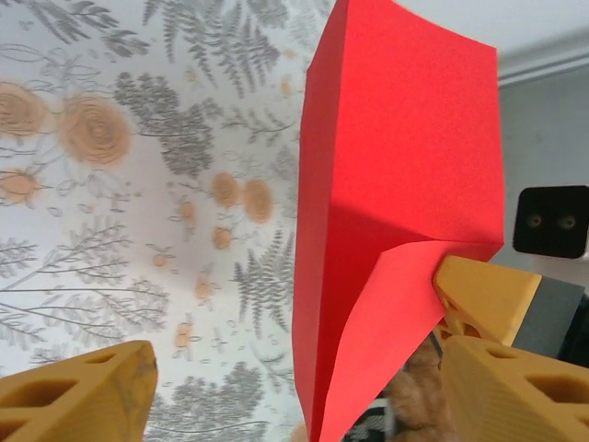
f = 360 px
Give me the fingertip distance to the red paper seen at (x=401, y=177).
about 90 mm

